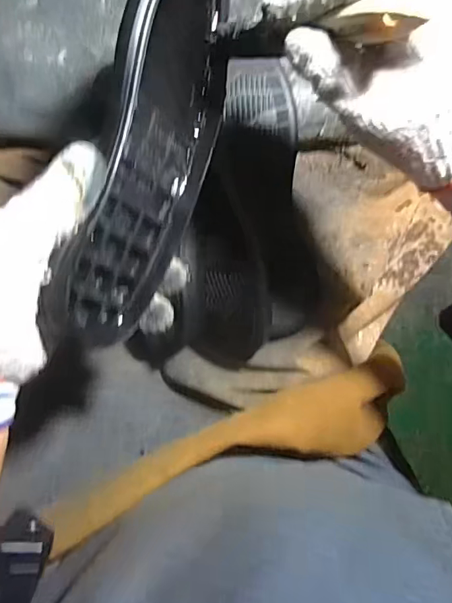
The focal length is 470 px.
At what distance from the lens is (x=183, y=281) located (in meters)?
0.304

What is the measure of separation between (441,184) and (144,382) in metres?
0.335

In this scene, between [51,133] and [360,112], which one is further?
[51,133]

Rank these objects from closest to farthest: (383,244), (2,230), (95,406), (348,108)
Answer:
(2,230)
(348,108)
(95,406)
(383,244)

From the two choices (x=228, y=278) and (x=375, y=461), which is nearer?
(x=228, y=278)

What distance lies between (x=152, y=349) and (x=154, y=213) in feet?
0.802

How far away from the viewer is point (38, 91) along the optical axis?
1.373ft

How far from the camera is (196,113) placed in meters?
0.304

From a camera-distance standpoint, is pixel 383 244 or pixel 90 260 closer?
pixel 90 260

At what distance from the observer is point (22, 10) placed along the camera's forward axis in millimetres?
414

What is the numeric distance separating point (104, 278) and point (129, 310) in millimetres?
26

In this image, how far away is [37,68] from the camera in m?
0.415

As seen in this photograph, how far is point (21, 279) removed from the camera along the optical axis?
224 mm

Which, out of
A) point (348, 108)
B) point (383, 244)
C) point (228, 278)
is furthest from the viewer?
point (383, 244)

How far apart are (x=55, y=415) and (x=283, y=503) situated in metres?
0.238

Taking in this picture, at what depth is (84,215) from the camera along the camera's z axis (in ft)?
0.746

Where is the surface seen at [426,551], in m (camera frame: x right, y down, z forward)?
(0.098, 0.122, 0.257)

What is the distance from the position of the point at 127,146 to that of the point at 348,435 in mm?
304

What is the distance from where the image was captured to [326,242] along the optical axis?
1.602 ft

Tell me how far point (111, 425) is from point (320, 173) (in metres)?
0.333

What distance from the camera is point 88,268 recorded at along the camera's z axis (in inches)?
10.10

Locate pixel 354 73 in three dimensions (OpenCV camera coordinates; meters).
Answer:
(0.065, -0.117, 0.232)

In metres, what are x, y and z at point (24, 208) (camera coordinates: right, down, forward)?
(-0.100, -0.046, 0.220)
